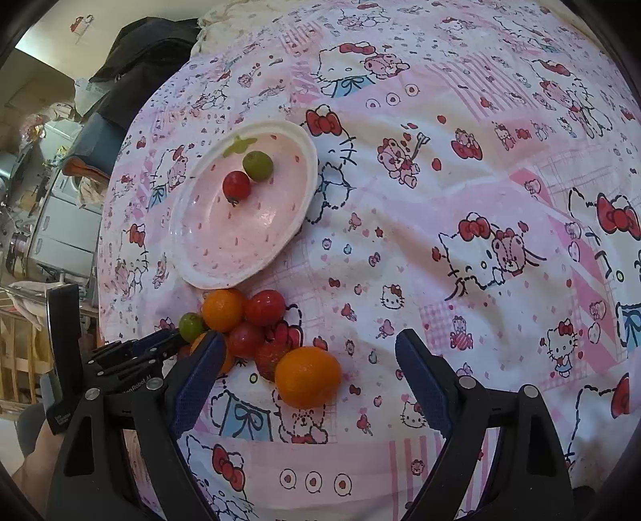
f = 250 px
I want to know how far the orange citrus at [307, 377] is from the camera. 138 mm.
Estimate how far from the lens the spot at [343, 400] is. 151 mm.
Please compare the spot at [205, 371] and the spot at [422, 201] and say which is nearer to the camera. The spot at [205, 371].
Say the depth of the spot at [486, 188]. 143 mm.
Estimate depth: the spot at [232, 229]. 257 mm.
What's the distance to the spot at [430, 266] from the camera position? 146 mm.
